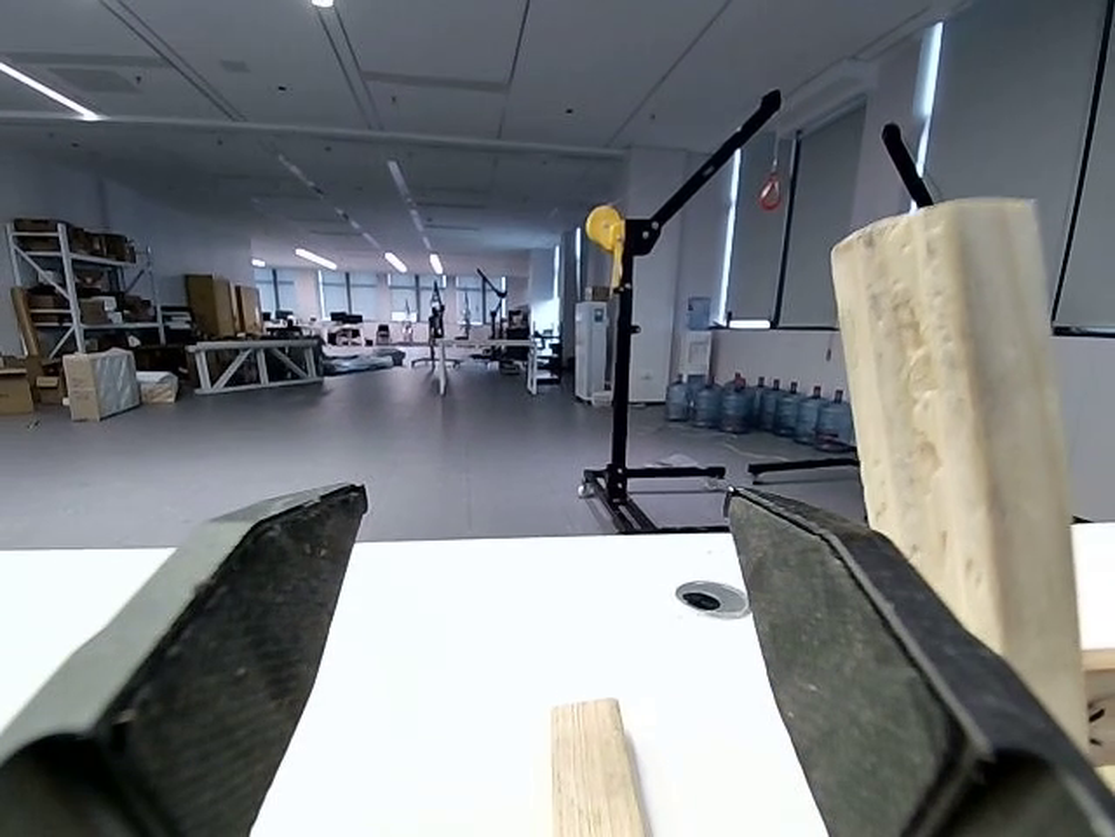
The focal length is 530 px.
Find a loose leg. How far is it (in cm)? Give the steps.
Pixel: (596, 769)
Edge pixels: (551, 769), (634, 767)
Span in pixels = sqrt((634 - 551)^2 + (769 - 767)^2) = 83 px
Real span: about 3.7 cm
Distance from the camera = focal length * real span / span in pixels = 530 * 3.7 / 83 = 23.6 cm
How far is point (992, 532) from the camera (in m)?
0.109
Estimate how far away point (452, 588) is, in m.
0.427
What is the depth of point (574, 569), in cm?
46.5
